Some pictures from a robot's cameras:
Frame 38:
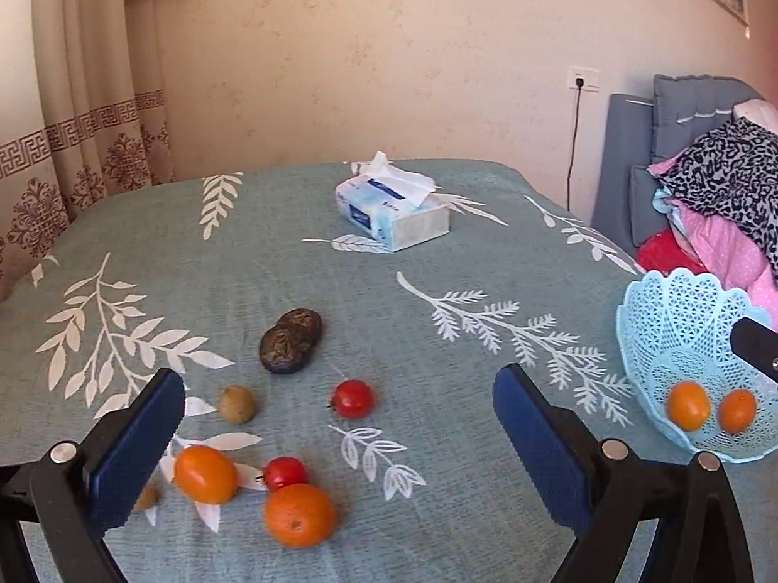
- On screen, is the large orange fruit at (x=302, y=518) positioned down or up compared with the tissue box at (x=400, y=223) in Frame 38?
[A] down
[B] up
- A
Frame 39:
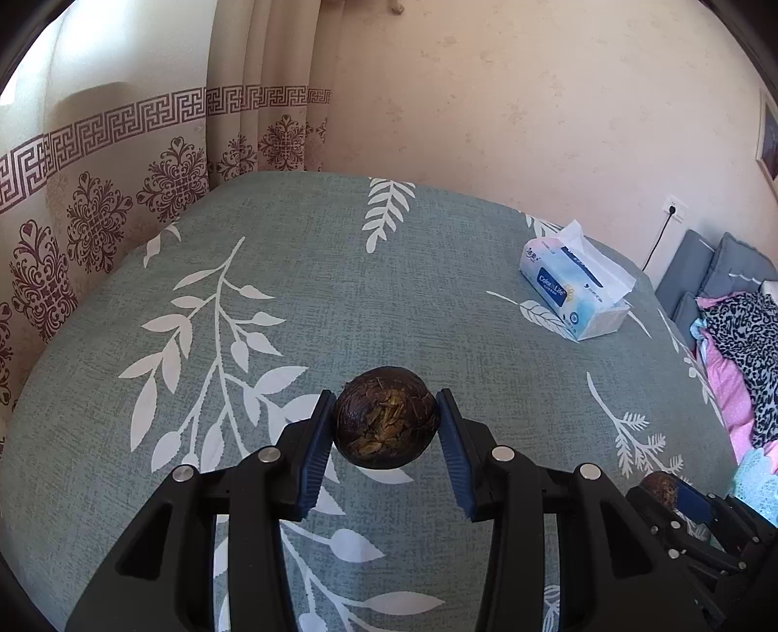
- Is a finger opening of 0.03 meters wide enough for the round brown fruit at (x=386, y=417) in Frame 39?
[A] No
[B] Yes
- A
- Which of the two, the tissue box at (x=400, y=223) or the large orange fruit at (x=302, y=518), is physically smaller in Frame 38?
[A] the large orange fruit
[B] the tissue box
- A
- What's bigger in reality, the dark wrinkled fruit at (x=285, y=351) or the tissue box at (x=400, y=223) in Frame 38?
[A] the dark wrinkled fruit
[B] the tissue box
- B
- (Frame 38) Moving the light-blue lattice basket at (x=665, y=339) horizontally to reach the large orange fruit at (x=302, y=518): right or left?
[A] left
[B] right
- A
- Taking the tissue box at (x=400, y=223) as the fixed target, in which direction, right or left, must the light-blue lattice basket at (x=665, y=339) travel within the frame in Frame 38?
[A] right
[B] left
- B
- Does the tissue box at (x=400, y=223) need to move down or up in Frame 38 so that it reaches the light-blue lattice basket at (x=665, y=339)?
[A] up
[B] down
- B
